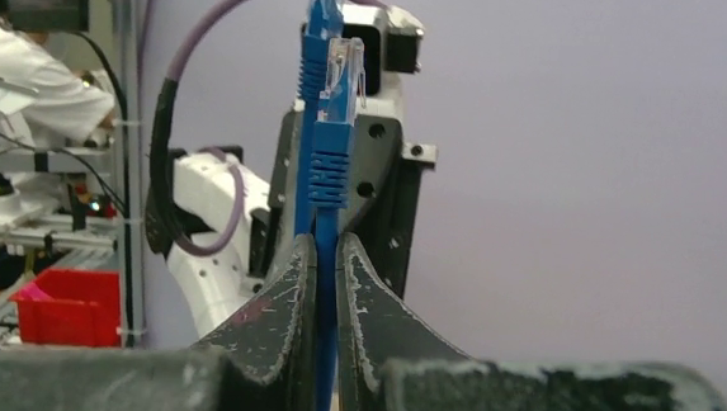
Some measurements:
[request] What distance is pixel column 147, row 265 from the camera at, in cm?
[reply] 79.9
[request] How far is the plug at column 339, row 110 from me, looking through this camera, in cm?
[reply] 13.3
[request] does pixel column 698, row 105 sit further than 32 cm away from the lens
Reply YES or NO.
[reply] YES
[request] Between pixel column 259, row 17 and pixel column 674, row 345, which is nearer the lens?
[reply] pixel column 259, row 17
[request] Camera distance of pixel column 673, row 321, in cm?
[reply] 81.2
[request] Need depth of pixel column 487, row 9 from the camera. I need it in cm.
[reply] 69.0
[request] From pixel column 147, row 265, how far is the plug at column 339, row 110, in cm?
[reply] 74.2
